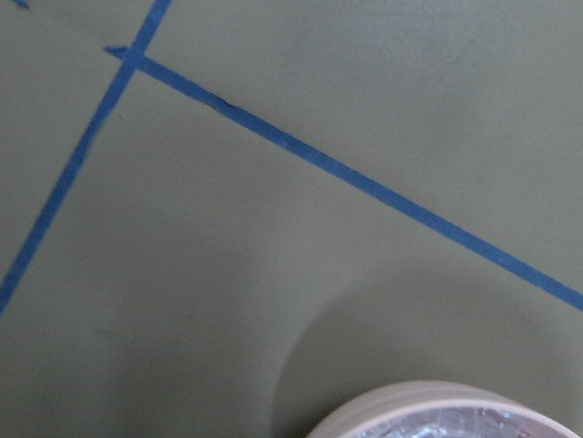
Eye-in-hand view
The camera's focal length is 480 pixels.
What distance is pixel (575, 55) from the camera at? 31.3 cm
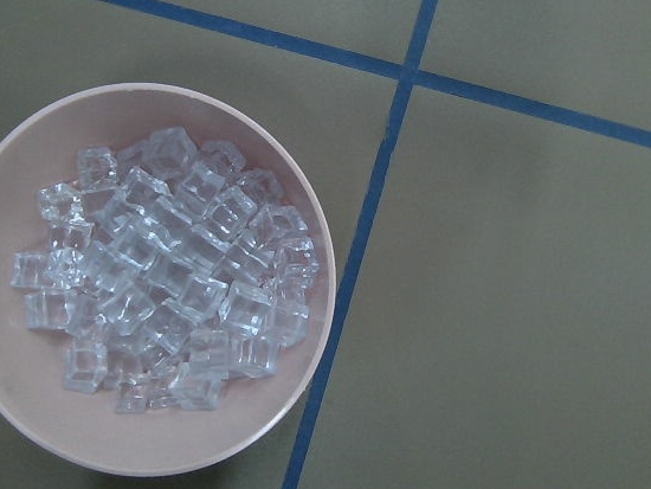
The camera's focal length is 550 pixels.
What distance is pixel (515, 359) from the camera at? 37.2 cm
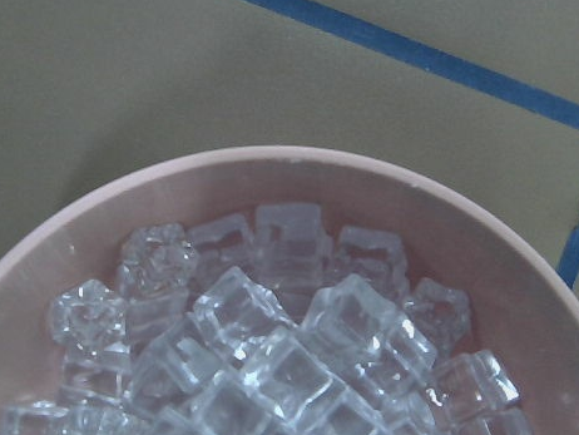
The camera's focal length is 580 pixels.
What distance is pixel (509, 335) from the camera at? 19.6 cm
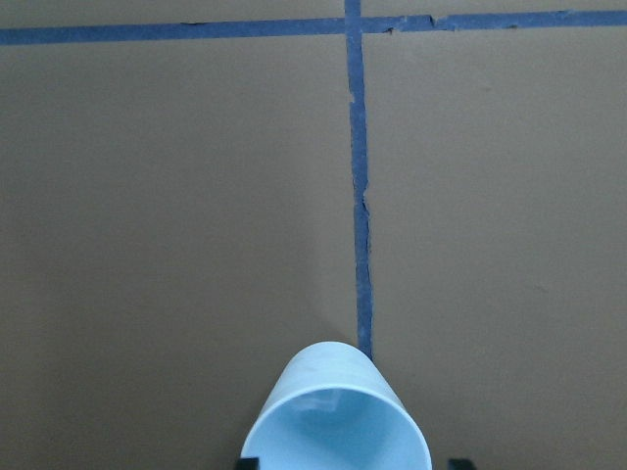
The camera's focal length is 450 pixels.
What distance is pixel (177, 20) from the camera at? 27.1 cm
